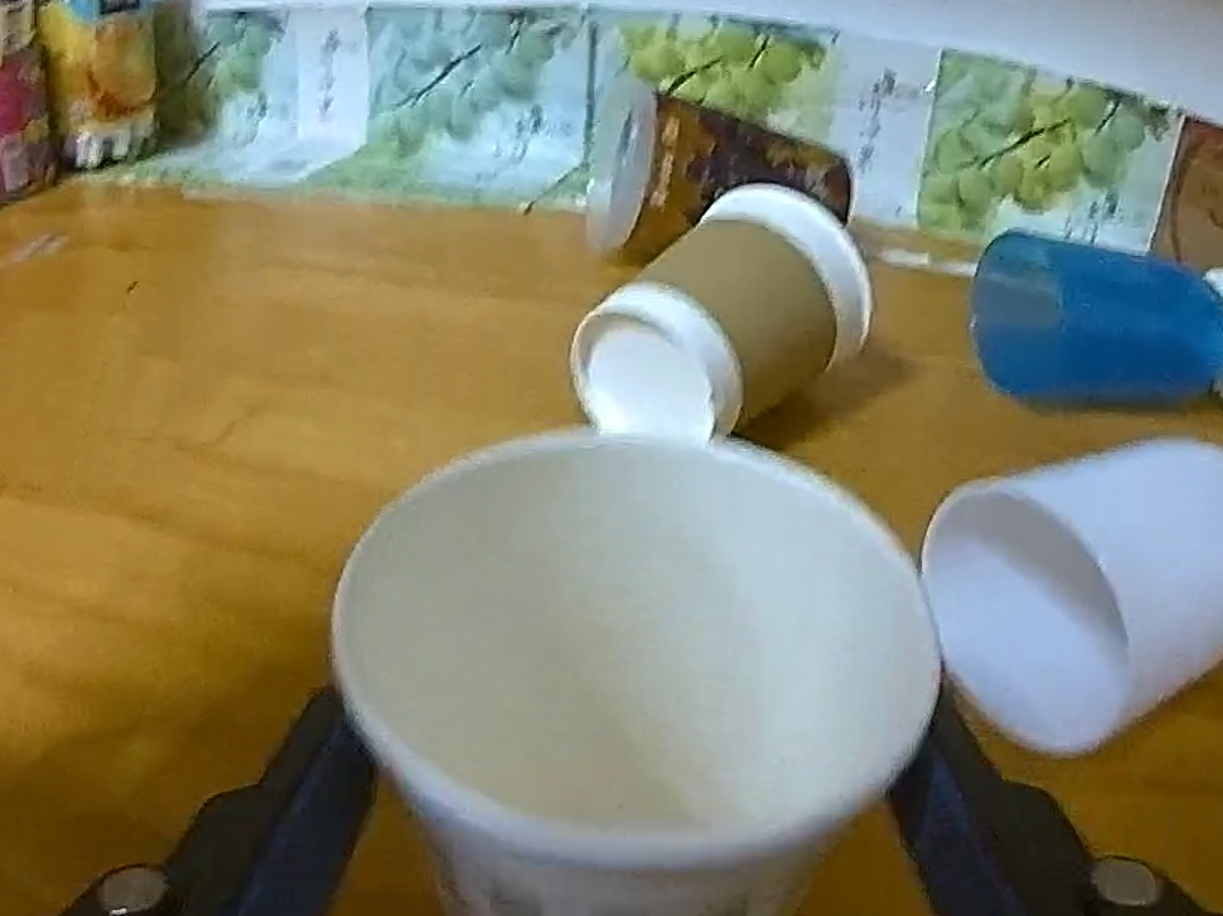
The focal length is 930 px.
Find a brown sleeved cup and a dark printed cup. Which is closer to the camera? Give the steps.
Brown sleeved cup: pixel (740, 316), depth ≈ 26.3 cm
Dark printed cup: pixel (710, 166), depth ≈ 38.9 cm
Compare the depths: 26.3 < 38.9
Answer: brown sleeved cup
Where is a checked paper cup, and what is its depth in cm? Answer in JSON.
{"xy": [620, 750], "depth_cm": 14.5}
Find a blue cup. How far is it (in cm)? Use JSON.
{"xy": [1099, 324], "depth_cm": 30.8}
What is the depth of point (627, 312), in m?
0.260
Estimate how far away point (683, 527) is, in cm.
13.6
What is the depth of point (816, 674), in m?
0.126
